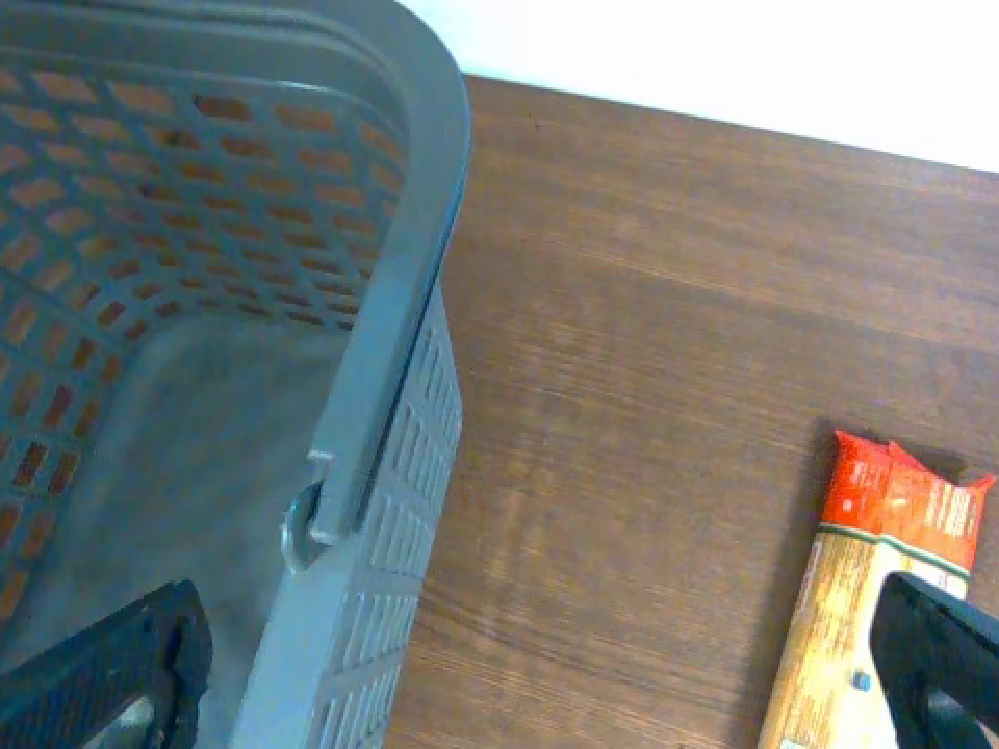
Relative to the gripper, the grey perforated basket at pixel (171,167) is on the left.
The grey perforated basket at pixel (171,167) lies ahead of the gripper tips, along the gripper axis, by 10.1 in.
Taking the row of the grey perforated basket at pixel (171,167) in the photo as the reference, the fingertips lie below it.
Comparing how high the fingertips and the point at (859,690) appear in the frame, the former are higher.
